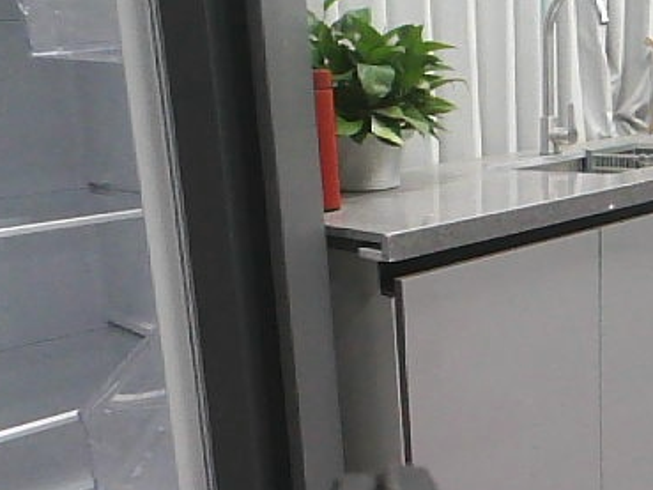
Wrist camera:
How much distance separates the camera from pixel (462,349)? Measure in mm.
around 1311 millimetres
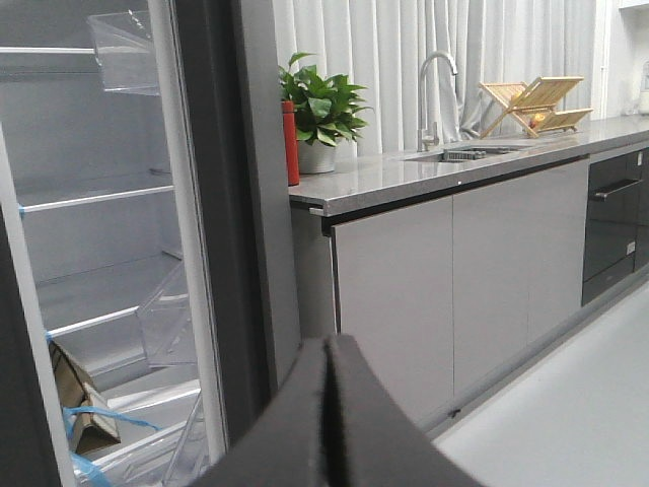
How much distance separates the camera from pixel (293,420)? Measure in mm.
around 78 millimetres
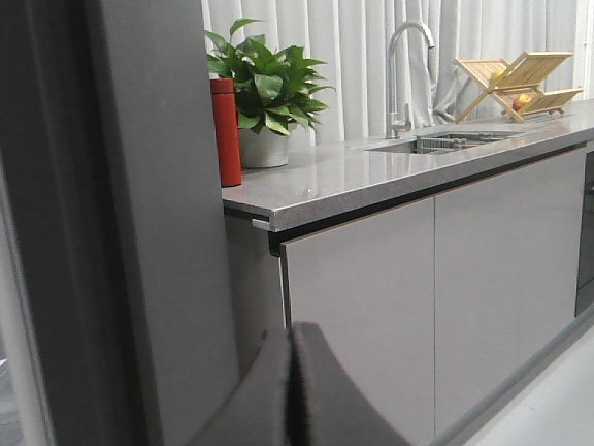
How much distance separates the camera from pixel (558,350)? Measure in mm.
around 2217 millimetres
